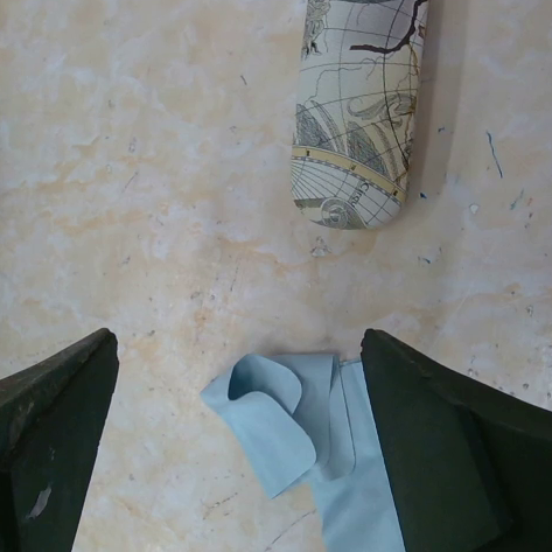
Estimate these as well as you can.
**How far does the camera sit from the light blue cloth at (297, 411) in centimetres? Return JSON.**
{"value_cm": 25.3}

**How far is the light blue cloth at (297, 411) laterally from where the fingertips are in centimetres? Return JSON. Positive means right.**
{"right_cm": 2.7}

